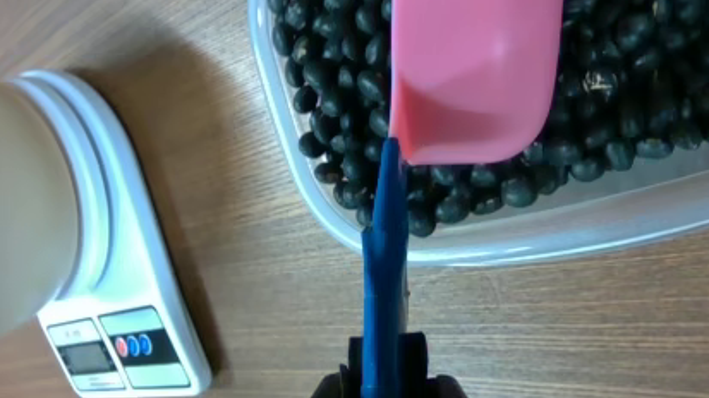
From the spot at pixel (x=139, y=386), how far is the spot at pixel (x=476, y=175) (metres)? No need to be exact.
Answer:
0.30 m
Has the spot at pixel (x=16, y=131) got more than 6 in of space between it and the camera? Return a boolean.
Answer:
True
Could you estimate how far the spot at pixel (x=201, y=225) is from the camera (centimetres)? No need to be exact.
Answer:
Estimated at 33 cm.
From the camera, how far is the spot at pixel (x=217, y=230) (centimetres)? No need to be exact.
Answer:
I'd estimate 32 cm.
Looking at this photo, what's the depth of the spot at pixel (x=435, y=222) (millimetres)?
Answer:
Maybe 162 mm.
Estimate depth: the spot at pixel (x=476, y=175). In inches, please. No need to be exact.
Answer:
Around 6 in.
